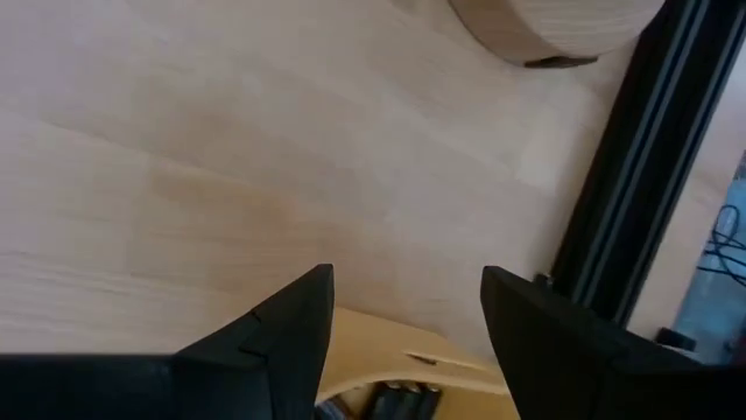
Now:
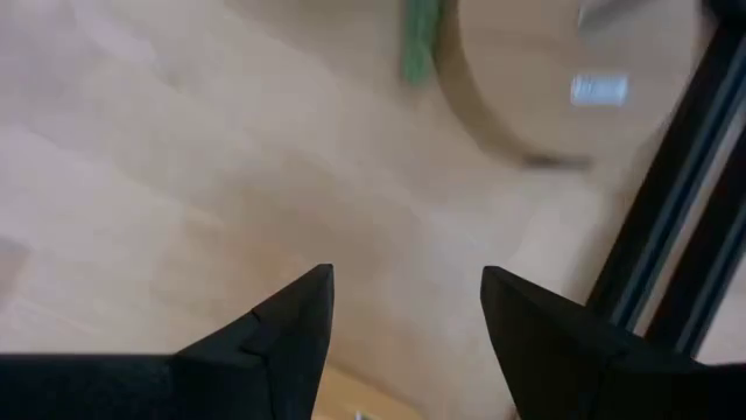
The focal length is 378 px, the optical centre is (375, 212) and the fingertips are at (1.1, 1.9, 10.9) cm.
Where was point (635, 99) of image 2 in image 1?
out of view
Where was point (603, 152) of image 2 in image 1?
[608, 46]
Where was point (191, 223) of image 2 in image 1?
[161, 174]
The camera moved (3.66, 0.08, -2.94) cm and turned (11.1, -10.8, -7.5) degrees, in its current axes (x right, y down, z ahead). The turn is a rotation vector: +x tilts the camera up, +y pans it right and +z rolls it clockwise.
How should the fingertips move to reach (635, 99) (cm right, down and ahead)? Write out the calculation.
Same point in image 1: out of view, so can't triangulate
Depth ~ 20.0 cm
Right of the camera ~ 14.0 cm
Down from the camera ~ -6.0 cm
Offset = (right, down, depth) - fingertips = (14.0, -6.0, 20.0) - (1.1, 1.9, 10.9) = (12.9, -7.9, 9.1) cm
Between the fingers? no
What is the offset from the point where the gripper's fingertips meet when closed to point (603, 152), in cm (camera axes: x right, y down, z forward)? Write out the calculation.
Same point in image 1: (608, 46)
Lens distortion: small
With the camera's turn undone = (608, 46) rotated by (-11.1, 10.8, 7.5) degrees = (719, 148)
Disparity in x = 719 - 603 = 116 px
Pixels from centre = 719 - 375 = 344 px
Depth = (focal length * move right - pixels from centre * move ahead) / disparity = (378 * 3.66 - 344 * (-2.94)) / 116 = (1383.48 - (-1011.36)) / 116 = 2394.84 / 116 = 20.6 cm
Right of the camera ~ 12.6 cm
Down from the camera ~ -3.3 cm
Offset = (right, down, depth) - fingertips = (12.6, -3.3, 20.6) - (1.1, 1.9, 10.9) = (11.5, -5.2, 9.7) cm
Between the fingers? no
